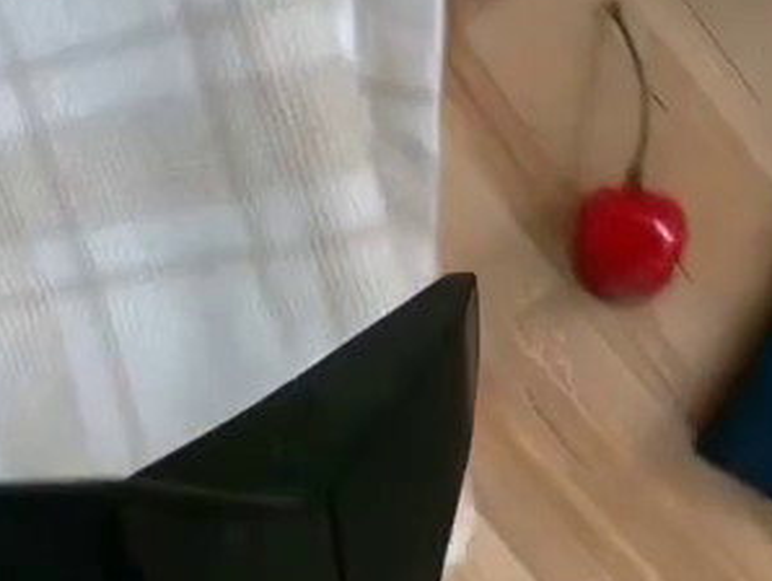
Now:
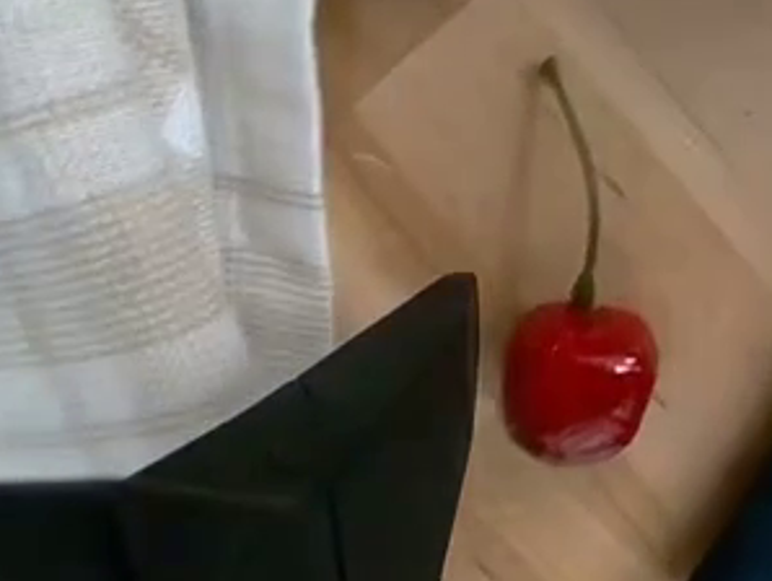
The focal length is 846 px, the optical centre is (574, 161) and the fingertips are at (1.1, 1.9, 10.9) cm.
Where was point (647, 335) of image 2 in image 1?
[681, 214]
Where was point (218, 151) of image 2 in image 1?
[363, 57]
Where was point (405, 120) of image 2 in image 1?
[501, 43]
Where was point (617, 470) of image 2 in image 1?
[649, 330]
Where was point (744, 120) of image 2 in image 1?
[761, 54]
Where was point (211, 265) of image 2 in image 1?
[362, 132]
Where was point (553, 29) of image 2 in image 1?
out of view
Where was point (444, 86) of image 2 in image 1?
[533, 18]
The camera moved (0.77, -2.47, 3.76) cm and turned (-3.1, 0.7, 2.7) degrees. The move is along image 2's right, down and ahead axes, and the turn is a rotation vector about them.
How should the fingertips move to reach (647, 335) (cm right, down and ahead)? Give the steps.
In image 1: (681, 214)
Lens distortion: small
Corrected for the turn = (681, 214) rotated by (3.1, -0.7, -2.7) degrees = (672, 163)
Parallax in y = 163 - 335 = -172 px
Pixels from centre = 163 - 161 = 2 px
Depth = (focal length * move down - pixels from centre * move ahead) / parallax = (846 * (-2.47) - 2 * 3.76) / (-172) = (-2089.62 - 7.52) / (-172) = -2097.14 / (-172) = 12.2 cm
Right of the camera = (x - centre x) * depth / focal length = (647 - 574) * 12.2 / 846 = 1.1 cm
Down from the camera = (y - centre y) * depth / focal length = (335 - 161) * 12.2 / 846 = 2.5 cm
From the fingertips = (right, down, depth) - fingertips = (1.1, 2.5, 12.2) - (1.1, 1.9, 10.9) = (0.0, 0.6, 1.3) cm
Between the fingers? maybe
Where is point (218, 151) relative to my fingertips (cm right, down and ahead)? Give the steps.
In image 1: (363, 57)
Lens distortion: small
Corrected for the turn = (363, 57) rotated by (3.1, -0.7, -2.7) degrees = (344, 20)
Parallax in y = 20 - 151 = -131 px
Pixels from centre = 20 - 161 = -141 px
Depth = (focal length * move down - pixels from centre * move ahead) / parallax = (846 * (-2.47) - (-141) * 3.76) / (-131) = (-2089.62 - (-530.16)) / (-131) = -1559.46 / (-131) = 11.9 cm
Right of the camera = (x - centre x) * depth / focal length = (218 - 574) * 11.9 / 846 = -5.0 cm
Down from the camera = (y - centre y) * depth / focal length = (151 - 161) * 11.9 / 846 = -0.1 cm
From the fingertips = (right, down, depth) - fingertips = (-5.0, -0.1, 11.9) - (1.1, 1.9, 10.9) = (-6.1, -2.0, 1.0) cm
Between the fingers? no
